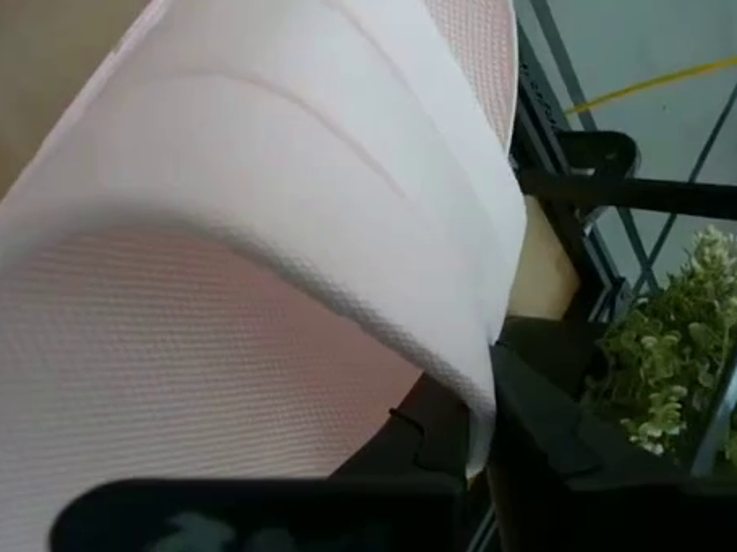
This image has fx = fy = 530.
### What's the depth of the spot at [472, 365] in this frame in cm? Round it.
9 cm.

### Is the spot at [21, 125] more than 10 cm from where the picture was taken?
Yes.

### What depth would a depth sensor at the camera report for the spot at [679, 306] in cm? Round it.
22 cm.

### Does the spot at [613, 462] appear deeper in the image than the spot at [632, 361]?
No.

### Give an estimate of the distance between the spot at [613, 462] and the spot at [472, 365]. Give it in cm. Round it.
4 cm.

### Estimate how far from the lens the spot at [705, 405] is. Give it in cm. Round it.
19 cm.

### In this photo, does the spot at [51, 112] lie less than 29 cm from the point the shot was taken from?
Yes.

